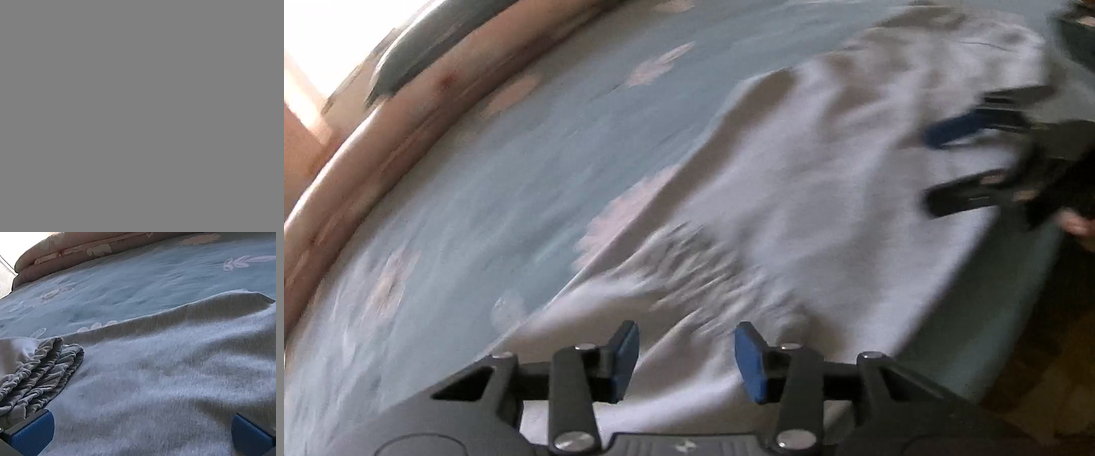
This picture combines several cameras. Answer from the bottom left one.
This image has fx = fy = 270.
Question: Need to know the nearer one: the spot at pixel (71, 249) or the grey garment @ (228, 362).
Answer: Looks like the grey garment @ (228, 362).

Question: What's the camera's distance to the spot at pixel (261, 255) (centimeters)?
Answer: It's roughly 44.7 centimeters from the lens.

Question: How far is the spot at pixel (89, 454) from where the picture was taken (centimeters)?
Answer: That's 16.7 centimeters.

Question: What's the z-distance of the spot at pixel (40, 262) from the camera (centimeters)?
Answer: About 132.0 centimeters from the camera.

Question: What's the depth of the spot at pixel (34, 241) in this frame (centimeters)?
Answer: Close to 216.6 centimeters.

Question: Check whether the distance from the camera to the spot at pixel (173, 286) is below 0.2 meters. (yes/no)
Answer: No

